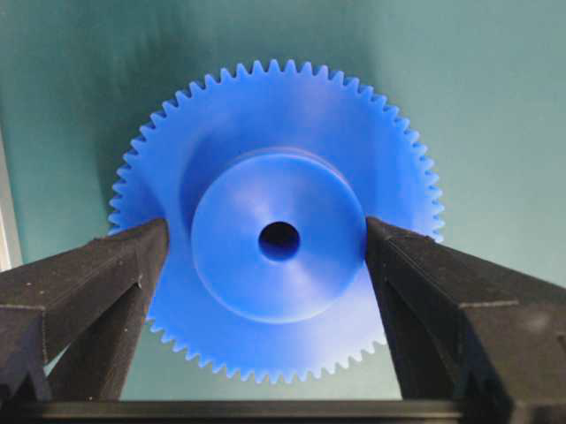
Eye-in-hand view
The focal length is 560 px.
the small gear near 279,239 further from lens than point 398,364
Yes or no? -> yes
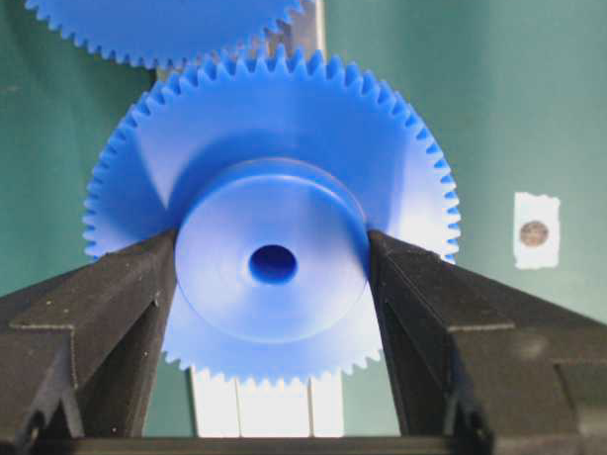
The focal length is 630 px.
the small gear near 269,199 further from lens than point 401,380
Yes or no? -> yes
